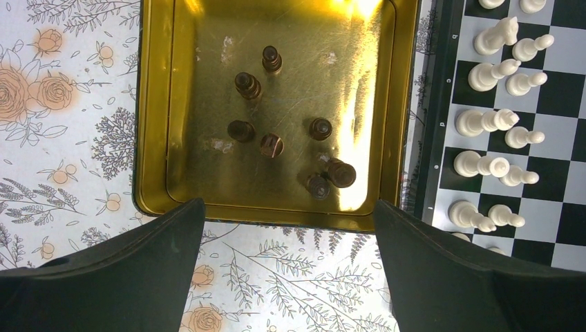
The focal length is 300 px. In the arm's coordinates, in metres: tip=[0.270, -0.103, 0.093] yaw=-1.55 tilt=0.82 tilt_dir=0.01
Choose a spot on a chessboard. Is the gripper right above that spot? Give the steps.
Chessboard: pixel (546, 242)
Where the gripper would land: (290, 187)
Gap right in the image ~ 0.195 m
Gap up in the image ~ -0.039 m
Image right, in the arm's axes = (cos(yaw), sin(yaw)) = (cos(-1.55), sin(-1.55)) = (0.021, -1.000)
Image up, in the arm's axes = (-sin(yaw), cos(yaw)) = (1.000, 0.021)
Move = gap right * image right + gap up * image up = 0.195 * (0.021, -1.000) + (-0.039) * (1.000, 0.021) = (-0.035, -0.196) m
Target = tip + move = (0.270, -0.103) + (-0.035, -0.196) = (0.235, -0.299) m
Length of the move = sqrt((-0.035)**2 + (-0.196)**2) = 0.199 m
Lined up (within 0.02 m)? 0.199 >= 0.02, so no
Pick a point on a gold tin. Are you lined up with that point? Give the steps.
Gold tin: pixel (341, 39)
Where the gripper would land: (290, 187)
Gap right in the image ~ 0.038 m
Gap up in the image ~ 0.113 m
Image right, in the arm's axes = (cos(yaw), sin(yaw)) = (cos(-1.55), sin(-1.55)) = (0.021, -1.000)
Image up, in the arm's axes = (-sin(yaw), cos(yaw)) = (1.000, 0.021)
Move = gap right * image right + gap up * image up = 0.038 * (0.021, -1.000) + 0.113 * (1.000, 0.021) = (0.114, -0.036) m
Target = tip + move = (0.270, -0.103) + (0.114, -0.036) = (0.384, -0.139) m
Length of the move = sqrt(0.114**2 + (-0.036)**2) = 0.120 m
Lined up (within 0.02 m)? 0.120 >= 0.02, so no
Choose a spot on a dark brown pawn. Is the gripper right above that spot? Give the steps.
Dark brown pawn: pixel (247, 83)
Where the gripper would land: (290, 187)
Gap right in the image ~ -0.028 m
Gap up in the image ~ 0.073 m
Image right, in the arm's axes = (cos(yaw), sin(yaw)) = (cos(-1.55), sin(-1.55)) = (0.021, -1.000)
Image up, in the arm's axes = (-sin(yaw), cos(yaw)) = (1.000, 0.021)
Move = gap right * image right + gap up * image up = -0.028 * (0.021, -1.000) + 0.073 * (1.000, 0.021) = (0.072, 0.030) m
Target = tip + move = (0.270, -0.103) + (0.072, 0.030) = (0.342, -0.073) m
Length of the move = sqrt(0.072**2 + 0.030**2) = 0.078 m
Lined up (within 0.02 m)? 0.078 >= 0.02, so no
